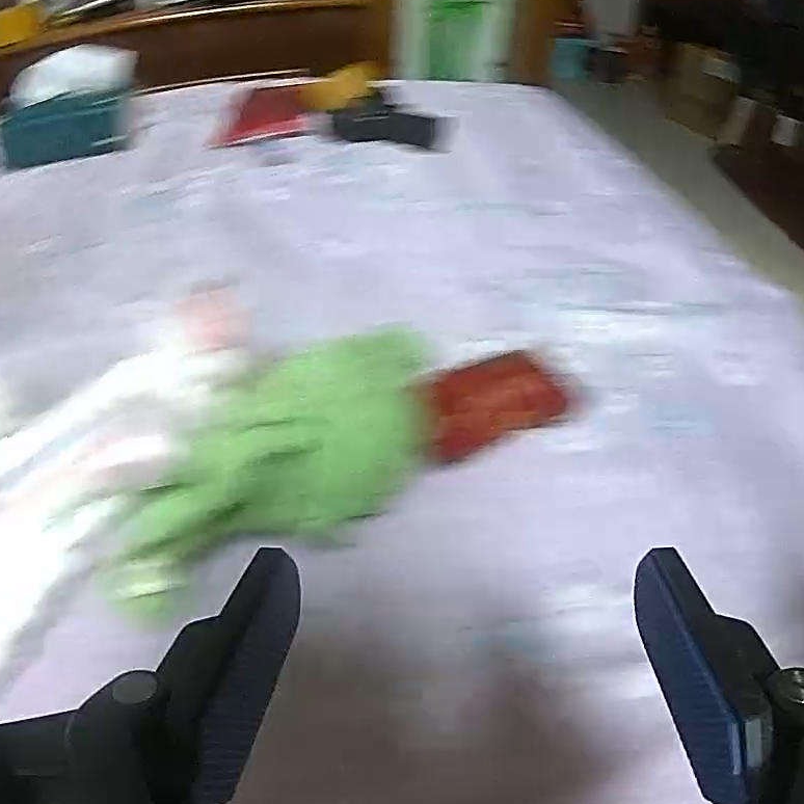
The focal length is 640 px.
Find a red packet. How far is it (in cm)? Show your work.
Pixel: (500, 401)
Edge pixels: (476, 360), (507, 438)
Size in the image = √((507 − 476)² + (438 − 360)²) = 84 px
Real size ≈ 3.5 cm
Distance from the camera = focal length × real size ÷ size in the image = 640 × 3.5 ÷ 84 = 26.7 cm
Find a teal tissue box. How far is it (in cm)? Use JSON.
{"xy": [63, 129], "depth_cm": 47.2}
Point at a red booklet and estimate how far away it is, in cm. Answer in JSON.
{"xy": [266, 118], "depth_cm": 54.2}
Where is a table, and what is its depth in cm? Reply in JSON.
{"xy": [578, 243], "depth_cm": 42.3}
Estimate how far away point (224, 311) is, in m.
0.21
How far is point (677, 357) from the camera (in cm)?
33.3
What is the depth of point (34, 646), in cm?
17.6
